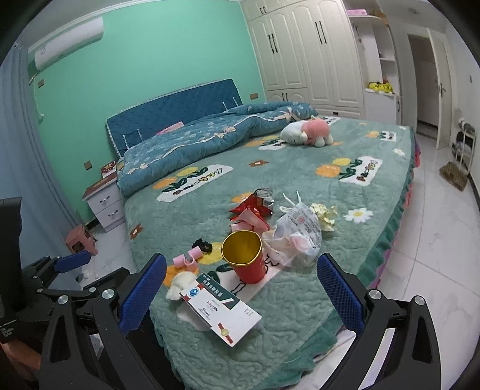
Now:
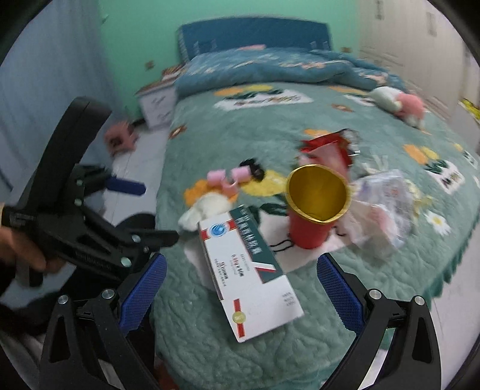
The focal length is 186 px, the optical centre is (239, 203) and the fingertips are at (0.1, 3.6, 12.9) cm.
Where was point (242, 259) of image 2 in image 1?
[213, 302]
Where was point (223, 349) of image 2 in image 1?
[229, 362]
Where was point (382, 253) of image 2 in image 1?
[306, 262]
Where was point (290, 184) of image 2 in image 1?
[224, 250]
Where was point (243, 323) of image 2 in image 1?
[229, 334]
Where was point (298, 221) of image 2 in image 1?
[239, 269]
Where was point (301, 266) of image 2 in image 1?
[255, 294]
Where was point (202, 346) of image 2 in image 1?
[215, 367]
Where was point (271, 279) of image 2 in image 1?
[234, 305]
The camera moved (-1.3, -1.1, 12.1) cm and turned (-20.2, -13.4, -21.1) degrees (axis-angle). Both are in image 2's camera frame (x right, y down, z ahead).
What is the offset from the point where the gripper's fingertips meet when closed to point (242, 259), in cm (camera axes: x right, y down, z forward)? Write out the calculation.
In image 1: (213, 302)
Lens distortion: too large to triangulate
Estimated depth ~ 16.9 cm
Right of the camera = (x - centre x) * depth / focal length = (242 - 239) * 16.9 / 186 = 0.3 cm
Down from the camera = (y - centre y) * depth / focal length = (259 - 203) * 16.9 / 186 = 5.1 cm
From the fingertips = (right, down, depth) - fingertips = (0.3, 5.1, 16.9) - (0.1, 3.6, 12.9) = (0.2, 1.5, 4.0) cm
Between the fingers? no
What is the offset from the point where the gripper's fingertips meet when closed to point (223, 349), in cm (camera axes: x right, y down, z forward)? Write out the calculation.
In image 1: (229, 362)
Lens distortion: too large to triangulate
Estimated depth ~ 14.5 cm
Right of the camera ~ -1.6 cm
Down from the camera ~ 14.9 cm
From the fingertips = (right, down, depth) - fingertips = (-1.6, 14.9, 14.5) - (0.1, 3.6, 12.9) = (-1.7, 11.3, 1.6) cm
Between the fingers? no
